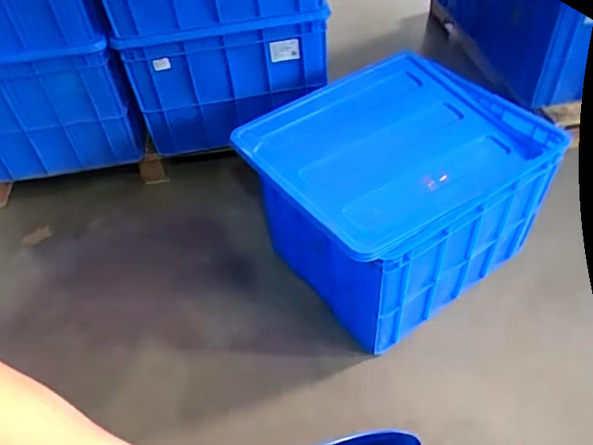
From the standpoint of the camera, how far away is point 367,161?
44.99 inches

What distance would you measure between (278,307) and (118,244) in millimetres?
547

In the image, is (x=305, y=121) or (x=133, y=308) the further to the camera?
(x=133, y=308)

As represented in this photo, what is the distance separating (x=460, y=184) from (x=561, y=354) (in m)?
0.42

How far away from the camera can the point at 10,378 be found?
0.33 meters

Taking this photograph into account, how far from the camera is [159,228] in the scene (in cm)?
156.0

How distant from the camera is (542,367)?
107.2 cm

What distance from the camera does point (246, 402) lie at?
1219 mm

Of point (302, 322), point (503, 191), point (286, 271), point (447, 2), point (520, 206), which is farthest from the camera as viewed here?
point (447, 2)

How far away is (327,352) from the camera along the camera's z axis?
1.24m

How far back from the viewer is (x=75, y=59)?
4.287 feet

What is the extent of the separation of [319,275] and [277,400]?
0.35 meters

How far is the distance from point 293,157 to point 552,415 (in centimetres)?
79.0

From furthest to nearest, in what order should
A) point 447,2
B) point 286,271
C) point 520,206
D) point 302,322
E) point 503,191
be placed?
point 447,2 → point 286,271 → point 302,322 → point 520,206 → point 503,191

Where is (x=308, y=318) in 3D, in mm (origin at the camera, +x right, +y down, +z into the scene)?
(33, 255, 1338)

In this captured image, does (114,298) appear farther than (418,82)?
Yes

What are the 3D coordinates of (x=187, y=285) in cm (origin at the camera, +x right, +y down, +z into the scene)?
(-31.2, 18.2, 144.7)

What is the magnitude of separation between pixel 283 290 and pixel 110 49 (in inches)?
31.32

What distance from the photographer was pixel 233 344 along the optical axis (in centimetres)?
129.1

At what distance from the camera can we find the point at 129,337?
4.424 ft

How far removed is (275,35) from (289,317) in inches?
29.59

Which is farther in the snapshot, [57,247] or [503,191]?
[57,247]

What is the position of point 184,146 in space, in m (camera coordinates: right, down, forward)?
(-0.334, -0.227, 1.506)
